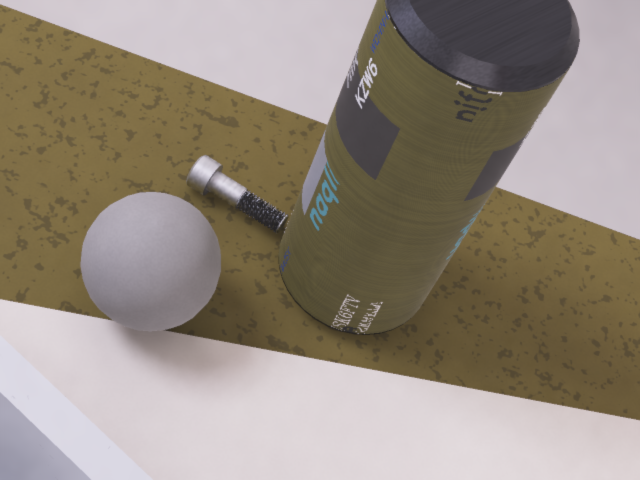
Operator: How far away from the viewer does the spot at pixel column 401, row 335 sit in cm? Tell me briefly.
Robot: It's 40 centimetres away.
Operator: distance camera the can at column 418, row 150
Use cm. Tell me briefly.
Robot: Somewhere near 31 centimetres.
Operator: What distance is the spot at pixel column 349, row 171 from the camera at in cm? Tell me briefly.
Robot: It's roughly 33 centimetres from the lens.
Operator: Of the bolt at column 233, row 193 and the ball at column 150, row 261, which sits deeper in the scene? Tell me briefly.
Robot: The bolt, it's more distant.
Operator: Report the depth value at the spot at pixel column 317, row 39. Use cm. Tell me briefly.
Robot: Around 139 centimetres.
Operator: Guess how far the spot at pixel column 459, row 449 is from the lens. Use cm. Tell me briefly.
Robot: Somewhere near 38 centimetres.
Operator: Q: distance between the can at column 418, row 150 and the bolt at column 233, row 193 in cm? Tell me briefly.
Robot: The distance is about 11 centimetres.
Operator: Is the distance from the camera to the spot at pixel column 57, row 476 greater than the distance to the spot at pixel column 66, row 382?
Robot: no
